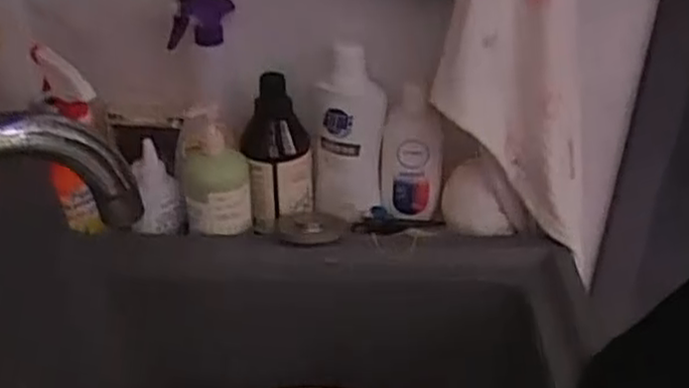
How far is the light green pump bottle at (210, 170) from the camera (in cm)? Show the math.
Edges: (205, 106), (220, 235)
Real size ≈ 15.0 cm
Size in pixels = √((220 - 205)² + (235 - 106)²) = 130 px
Focal length ≈ 770 px
Distance from the camera = focal length · real size / size in pixels = 770 · 15.0 / 130 = 88.8 cm
